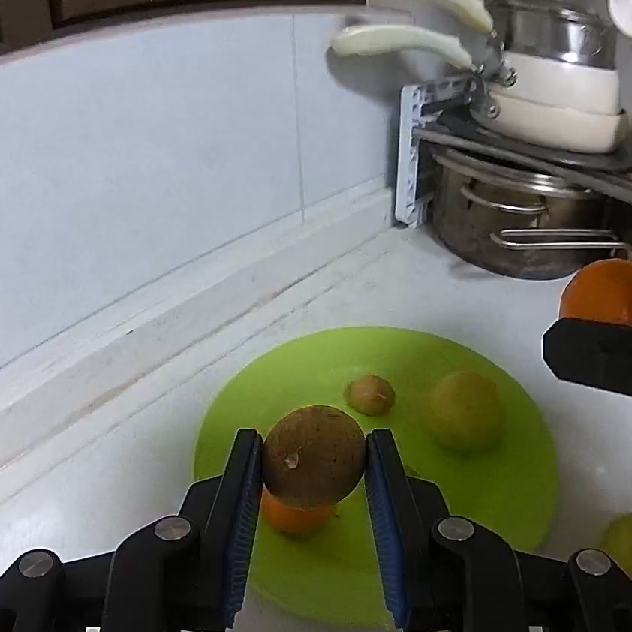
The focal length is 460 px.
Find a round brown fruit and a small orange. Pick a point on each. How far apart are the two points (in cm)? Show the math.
Round brown fruit: at (316, 446), depth ≈ 10.8 cm
Small orange: at (612, 291), depth ≈ 11.3 cm
Offset across the image ≈ 9.4 cm
Depth offset = 11.3 - 10.8 = 0.5 cm
Distance = sqrt(offset across the image^2 + depth offset^2) = sqrt(9.4^2 + 0.5^2) = 9.4 cm
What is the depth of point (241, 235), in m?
0.38
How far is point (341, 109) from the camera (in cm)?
40.0
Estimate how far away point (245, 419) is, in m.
0.28
